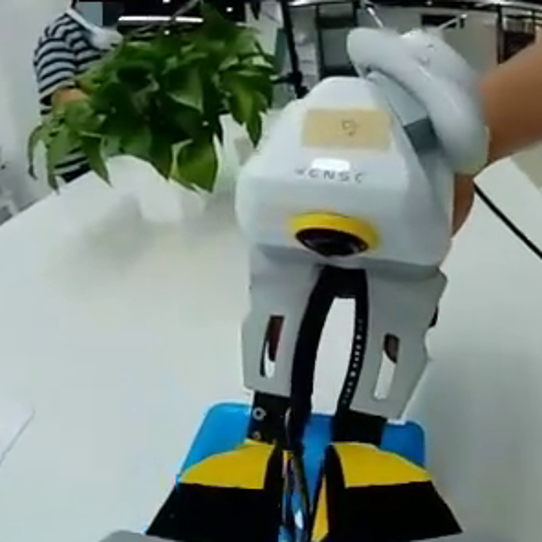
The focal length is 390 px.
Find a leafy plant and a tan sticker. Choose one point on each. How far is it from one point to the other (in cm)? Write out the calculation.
Leafy plant: at (160, 94), depth: about 43.6 cm
Tan sticker: at (332, 127), depth: about 10.6 cm
Gap across the image: about 26.5 cm
Depth gap = 43.6 - 10.6 = 33.0 cm
Straight-line distance = sqrt(gap across the image^2 + depth gap^2) = sqrt(26.5^2 + 33.0^2) = 42.3 cm
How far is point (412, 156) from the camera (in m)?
0.103
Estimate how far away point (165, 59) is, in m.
0.452
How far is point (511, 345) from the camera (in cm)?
29.6
